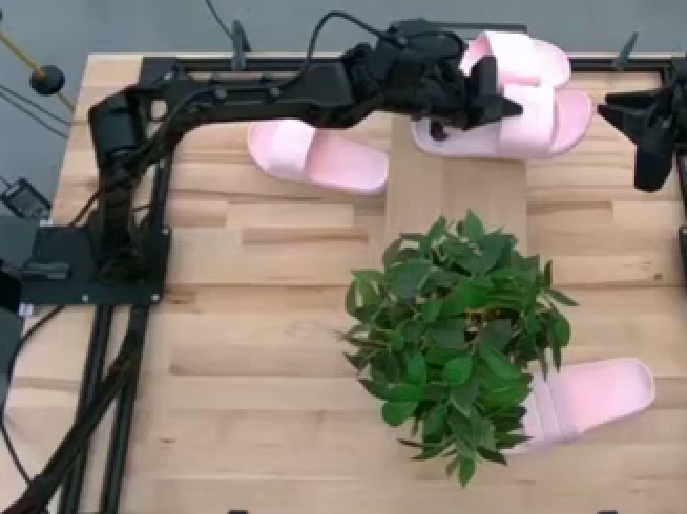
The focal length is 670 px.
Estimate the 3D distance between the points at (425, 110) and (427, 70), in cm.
5.3
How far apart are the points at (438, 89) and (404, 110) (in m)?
0.050
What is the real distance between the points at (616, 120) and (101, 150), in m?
0.550
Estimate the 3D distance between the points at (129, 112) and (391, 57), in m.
0.293
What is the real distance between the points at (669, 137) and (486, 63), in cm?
23.4
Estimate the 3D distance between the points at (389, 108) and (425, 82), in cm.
5.5
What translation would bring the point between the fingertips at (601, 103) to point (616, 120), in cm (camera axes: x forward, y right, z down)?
-2.5, 0.9, 2.1
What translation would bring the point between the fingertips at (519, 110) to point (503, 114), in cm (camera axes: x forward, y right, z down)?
-2.5, -2.6, 0.8
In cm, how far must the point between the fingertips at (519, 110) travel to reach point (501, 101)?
3.8
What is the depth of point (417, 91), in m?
0.831
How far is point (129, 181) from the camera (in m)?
0.780
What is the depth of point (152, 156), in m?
0.711
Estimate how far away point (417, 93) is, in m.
0.831
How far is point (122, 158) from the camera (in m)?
0.698
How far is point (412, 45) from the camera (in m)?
0.761
